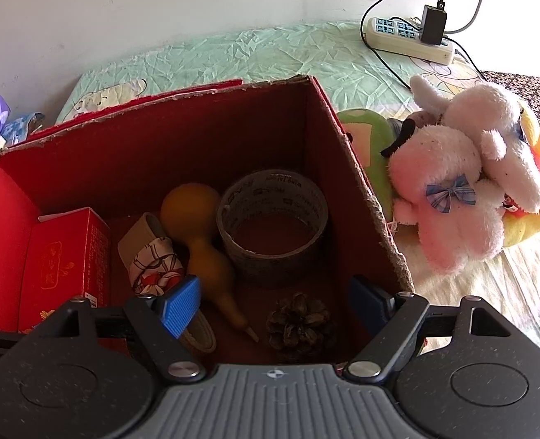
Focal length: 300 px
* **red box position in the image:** (362, 184)
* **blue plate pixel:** No blue plate in view
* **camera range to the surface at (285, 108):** 20.6 cm
